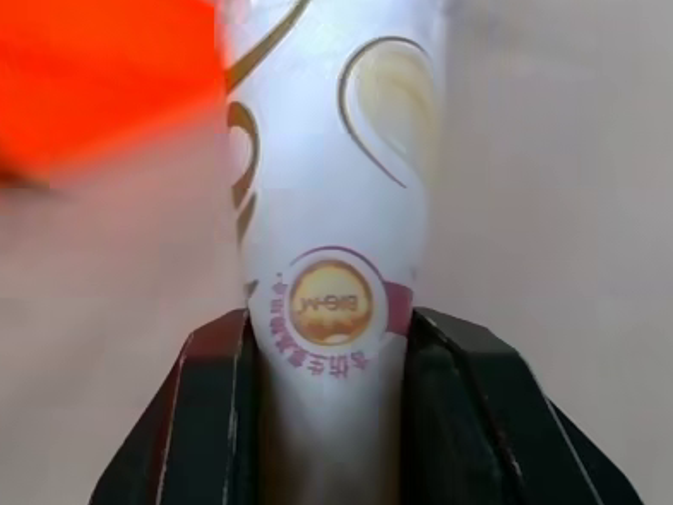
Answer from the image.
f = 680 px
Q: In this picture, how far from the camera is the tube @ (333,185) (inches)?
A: About 3.1 inches.
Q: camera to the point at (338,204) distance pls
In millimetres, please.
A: About 77 millimetres.
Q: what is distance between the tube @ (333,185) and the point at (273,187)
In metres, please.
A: About 0.007 metres.
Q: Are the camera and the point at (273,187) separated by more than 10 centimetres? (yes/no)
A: No.
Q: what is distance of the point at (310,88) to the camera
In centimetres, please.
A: About 8.0 centimetres.
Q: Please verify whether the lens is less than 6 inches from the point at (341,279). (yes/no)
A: Yes.
